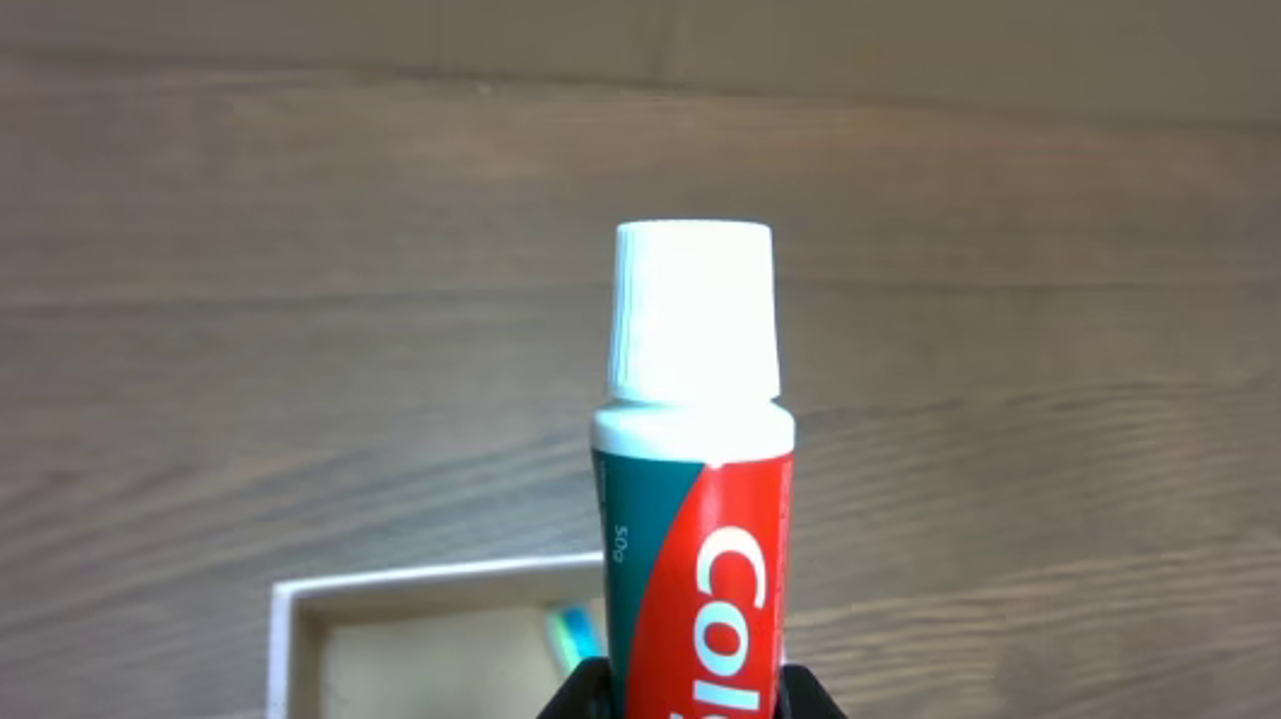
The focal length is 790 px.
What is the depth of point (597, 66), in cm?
52.4
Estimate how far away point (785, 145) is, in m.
0.57
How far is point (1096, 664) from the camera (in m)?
0.48
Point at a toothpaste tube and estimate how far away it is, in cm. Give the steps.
Pixel: (688, 430)
Opposite edges: (606, 535), (785, 535)
Span in pixels = 785 - 606 = 179 px
Real span ≈ 1.9 cm
Distance = focal length · real span / span in pixels = 790 · 1.9 / 179 = 8.4 cm
